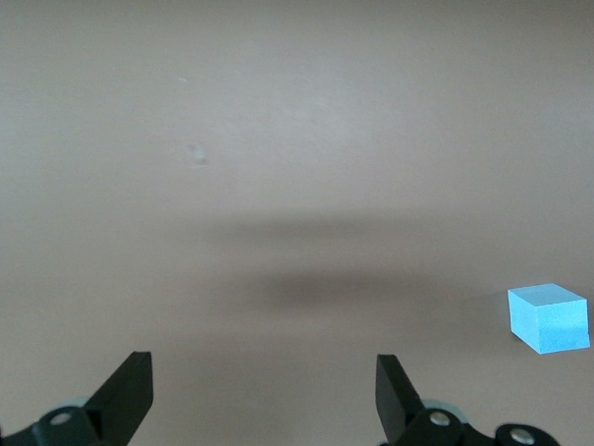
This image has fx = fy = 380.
(1) Is the blue block at (547, 313) left or right of the gripper, and by how much? Round it.
Solution: My estimate is 31 cm to the right.
(2) What is the projected distance from the fingertips to the blue block at (547, 313) along the approach direction? Round it.
Solution: 27 cm more.
